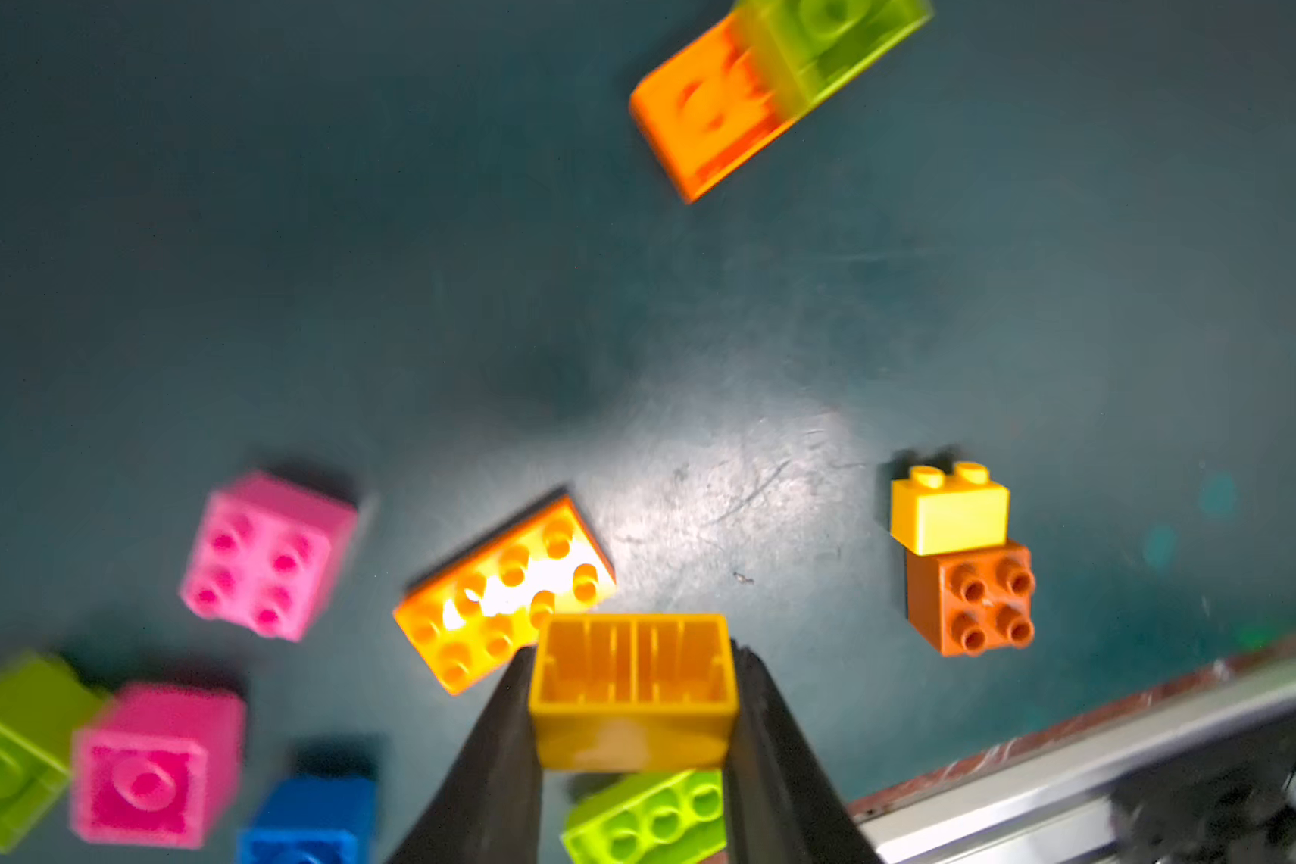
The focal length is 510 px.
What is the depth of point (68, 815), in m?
0.17
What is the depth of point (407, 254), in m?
0.15
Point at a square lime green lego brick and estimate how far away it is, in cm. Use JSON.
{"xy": [655, 821], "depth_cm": 17.5}
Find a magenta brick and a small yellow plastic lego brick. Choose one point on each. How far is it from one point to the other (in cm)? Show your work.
Magenta brick: pixel (271, 544), depth ≈ 14.4 cm
Small yellow plastic lego brick: pixel (635, 685), depth ≈ 8.3 cm
Gap across the image ≈ 10.4 cm
Depth gap = 14.4 - 8.3 = 6.1 cm
Total distance = √(gap across the image² + depth gap²) = √(10.4² + 6.1²) = 12.1 cm
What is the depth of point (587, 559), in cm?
16.2
